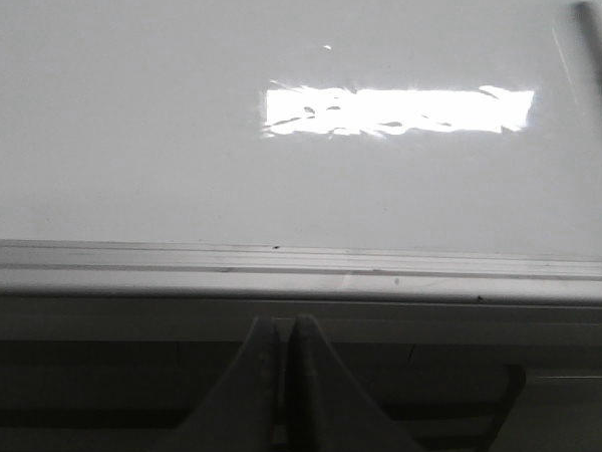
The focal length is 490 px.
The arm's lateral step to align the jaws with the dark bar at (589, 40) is 0.155 m to the right.
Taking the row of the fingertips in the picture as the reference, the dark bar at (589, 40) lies above it.
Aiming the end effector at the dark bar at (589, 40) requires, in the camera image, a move up.
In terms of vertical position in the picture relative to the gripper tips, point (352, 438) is further down.
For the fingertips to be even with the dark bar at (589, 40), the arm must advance 0.166 m.
